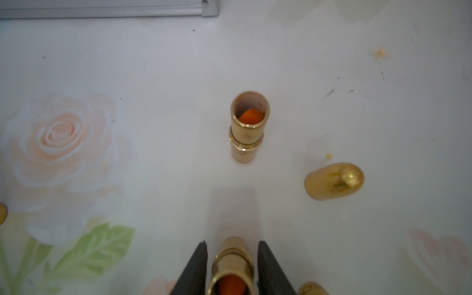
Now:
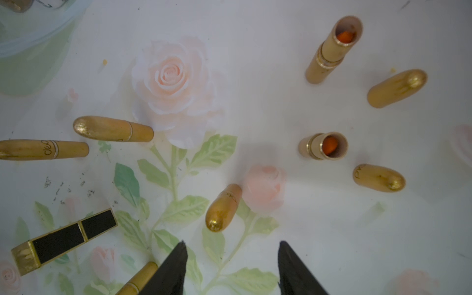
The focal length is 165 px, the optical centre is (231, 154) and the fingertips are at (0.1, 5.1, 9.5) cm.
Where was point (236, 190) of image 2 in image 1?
out of view
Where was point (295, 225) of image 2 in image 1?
out of view
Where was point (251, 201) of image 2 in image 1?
out of view
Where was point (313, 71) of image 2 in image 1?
[234, 151]
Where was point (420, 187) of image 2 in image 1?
out of view
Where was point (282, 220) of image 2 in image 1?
out of view
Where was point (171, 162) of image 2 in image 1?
[20, 269]
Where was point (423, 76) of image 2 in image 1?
[359, 173]
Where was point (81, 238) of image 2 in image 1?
out of view
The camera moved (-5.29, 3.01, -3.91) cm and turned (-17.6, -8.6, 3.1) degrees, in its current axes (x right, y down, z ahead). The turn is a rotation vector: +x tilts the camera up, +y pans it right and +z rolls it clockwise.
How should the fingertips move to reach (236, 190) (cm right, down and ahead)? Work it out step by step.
Match in image 1: out of view, so can't triangulate
Depth ≈ 16.1 cm
Right of the camera ≈ 0.5 cm
Down from the camera ≈ 3.3 cm
From the fingertips = (right, down, depth) − fingertips = (0.5, 3.3, 16.1) − (0.1, 5.1, 9.5) = (0.4, -1.8, 6.6) cm
Between the fingers? no
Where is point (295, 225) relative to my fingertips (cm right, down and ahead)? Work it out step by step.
Match in image 1: out of view, so can't triangulate
Depth ≈ 16.6 cm
Right of the camera ≈ 6.4 cm
Down from the camera ≈ 6.7 cm
From the fingertips = (right, down, depth) − fingertips = (6.4, 6.7, 16.6) − (0.1, 5.1, 9.5) = (6.3, 1.6, 7.1) cm
Between the fingers? no
